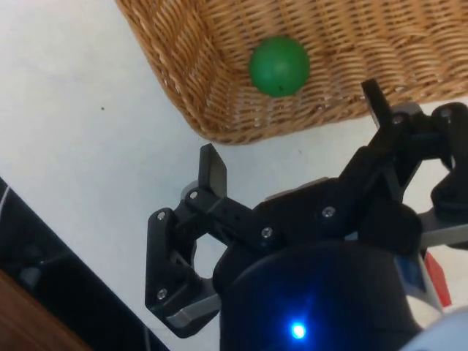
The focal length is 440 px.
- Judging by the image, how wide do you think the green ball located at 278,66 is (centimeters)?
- About 4.3 centimeters.
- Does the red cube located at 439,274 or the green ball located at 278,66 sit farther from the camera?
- The red cube.
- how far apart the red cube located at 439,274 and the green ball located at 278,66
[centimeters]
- About 32.7 centimeters.
